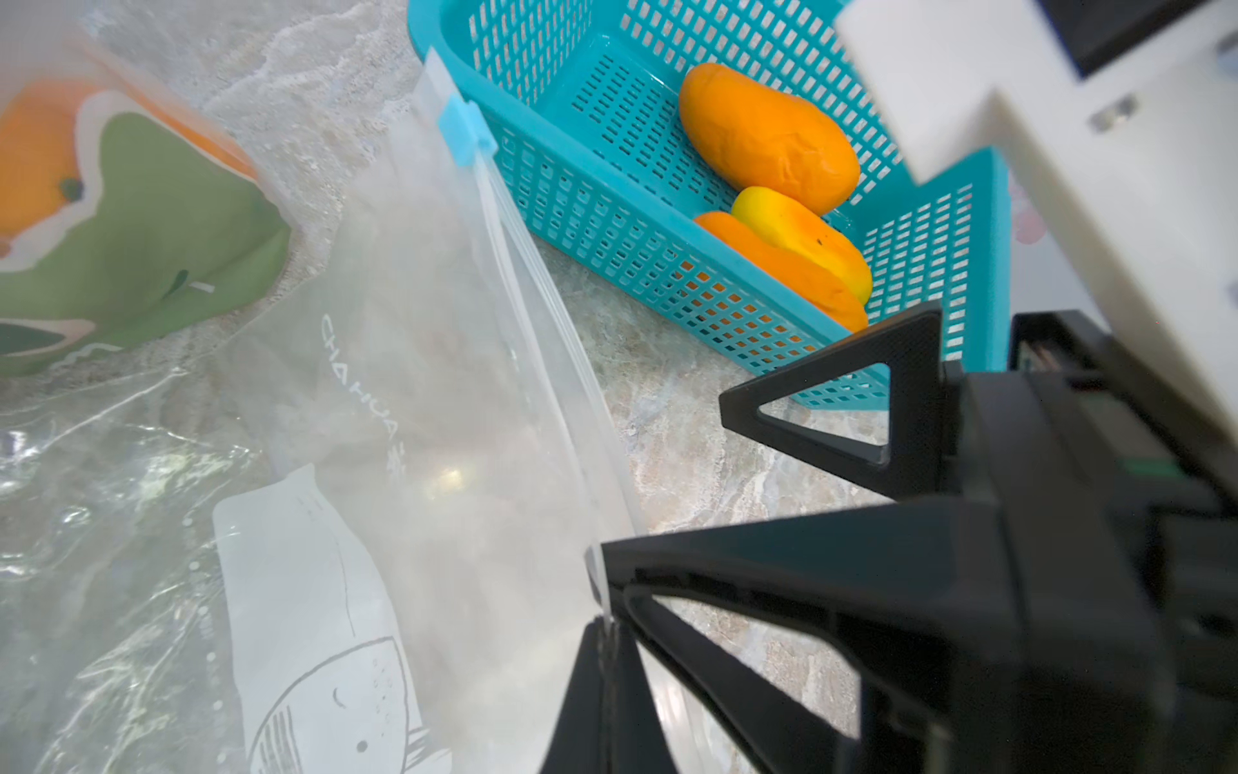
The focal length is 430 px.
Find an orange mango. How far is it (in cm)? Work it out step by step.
Pixel: (758, 133)
Edge pixels: (679, 106), (858, 181)
Apparent span = √((858 − 679)² + (181 − 106)²) = 194 px
Actual span ≈ 15.1 cm
Depth = focal length × actual span ÷ apparent span = 430 × 15.1 ÷ 194 = 33.5 cm
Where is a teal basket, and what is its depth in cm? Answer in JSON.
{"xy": [569, 71], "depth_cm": 33.1}
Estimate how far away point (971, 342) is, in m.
0.271
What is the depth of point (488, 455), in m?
0.238
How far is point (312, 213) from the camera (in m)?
0.242
